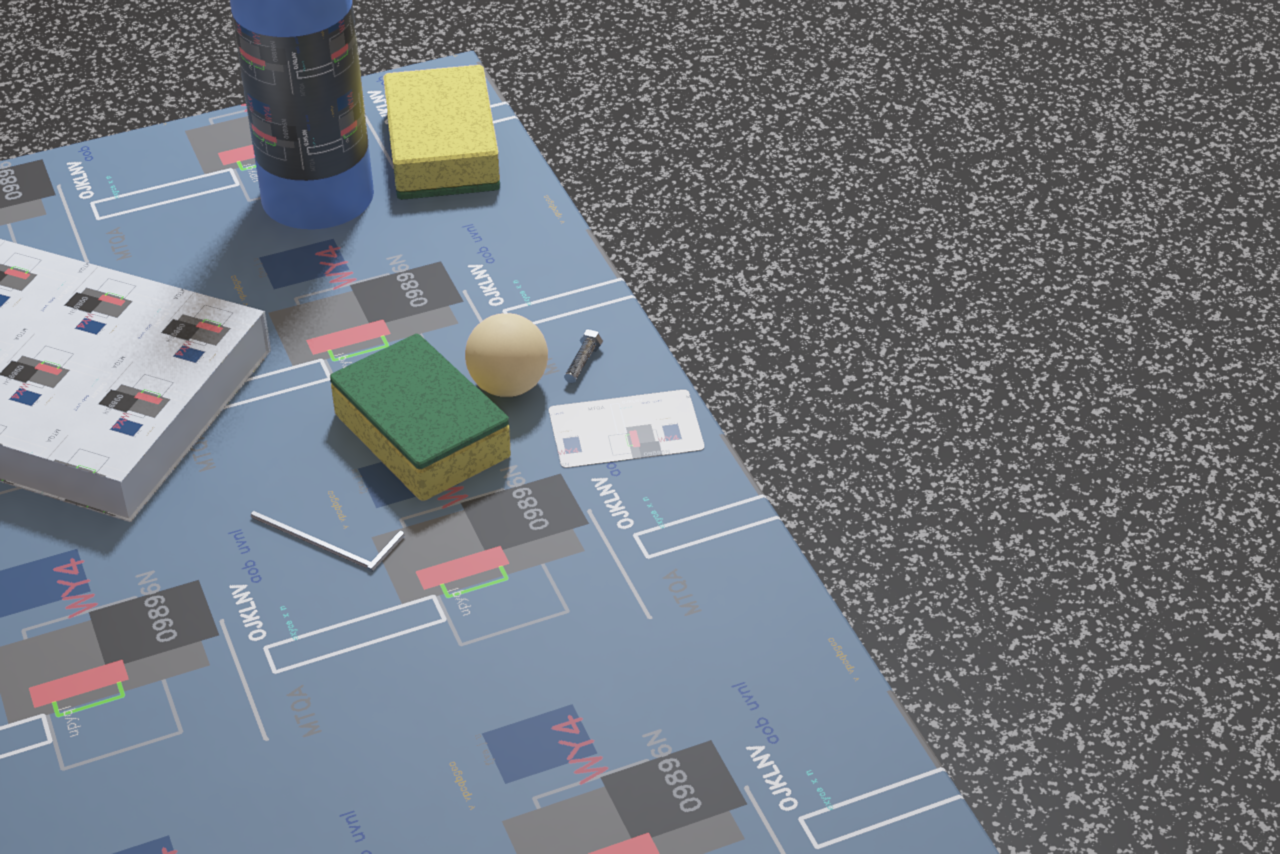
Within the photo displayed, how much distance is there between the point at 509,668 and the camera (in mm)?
1190

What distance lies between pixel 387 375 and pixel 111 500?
0.576ft

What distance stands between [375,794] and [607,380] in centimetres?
33.6

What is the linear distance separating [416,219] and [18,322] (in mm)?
273

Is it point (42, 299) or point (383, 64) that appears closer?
point (42, 299)

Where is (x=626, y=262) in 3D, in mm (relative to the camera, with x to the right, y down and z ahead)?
(-15, -183, 2471)

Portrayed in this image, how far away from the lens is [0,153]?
263.5cm

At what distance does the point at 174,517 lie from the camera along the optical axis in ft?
4.189

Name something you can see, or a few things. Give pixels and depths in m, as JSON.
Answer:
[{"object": "sponge", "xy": [441, 132], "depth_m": 1.499}, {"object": "card", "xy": [625, 428], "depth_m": 1.327}]

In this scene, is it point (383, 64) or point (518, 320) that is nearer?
point (518, 320)

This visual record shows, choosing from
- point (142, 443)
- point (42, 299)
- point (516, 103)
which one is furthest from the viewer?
point (516, 103)

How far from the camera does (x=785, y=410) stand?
2.289 m

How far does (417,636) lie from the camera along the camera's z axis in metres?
1.208

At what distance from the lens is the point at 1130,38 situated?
279.2 cm

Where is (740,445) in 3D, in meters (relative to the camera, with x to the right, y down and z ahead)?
(0.102, 0.019, 2.251)

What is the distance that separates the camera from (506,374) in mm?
1318

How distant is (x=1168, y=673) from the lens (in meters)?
2.023

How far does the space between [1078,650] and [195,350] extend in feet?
3.311
